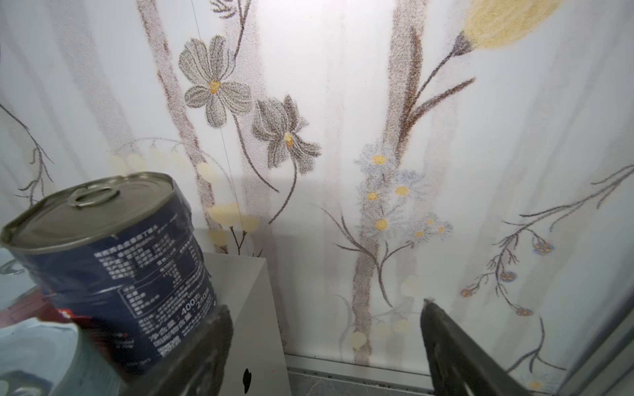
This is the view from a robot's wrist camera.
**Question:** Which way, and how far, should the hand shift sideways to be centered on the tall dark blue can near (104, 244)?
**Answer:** Left 10.5 cm

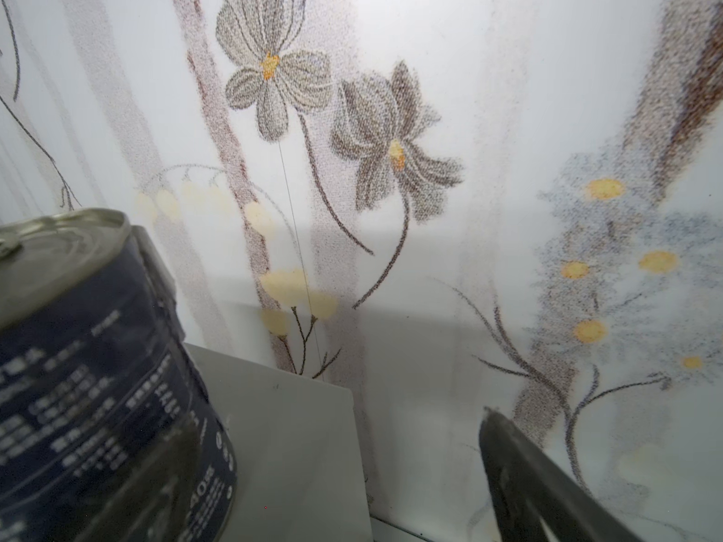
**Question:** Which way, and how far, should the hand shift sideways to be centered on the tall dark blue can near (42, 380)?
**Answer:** Left 5.9 cm

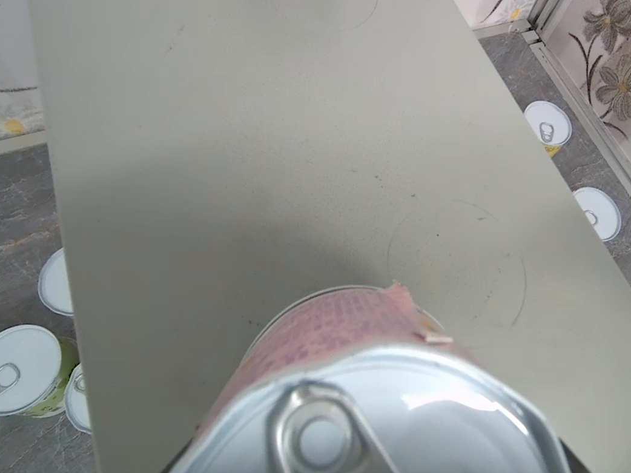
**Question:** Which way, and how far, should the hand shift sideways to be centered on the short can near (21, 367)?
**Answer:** Left 32.7 cm

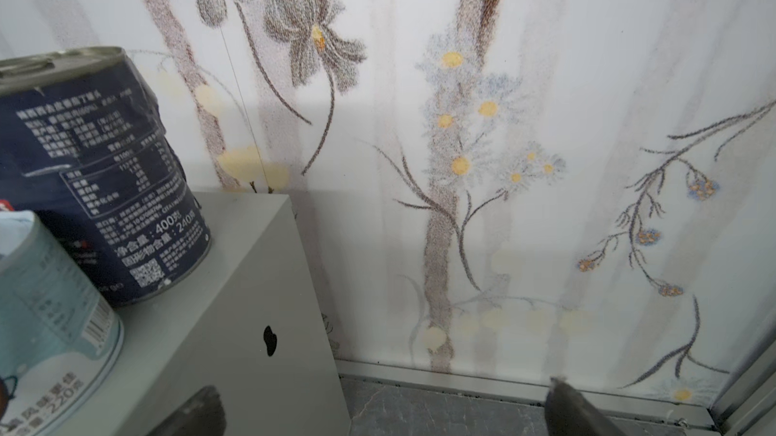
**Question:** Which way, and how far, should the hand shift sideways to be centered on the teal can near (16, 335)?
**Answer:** Left 12.8 cm

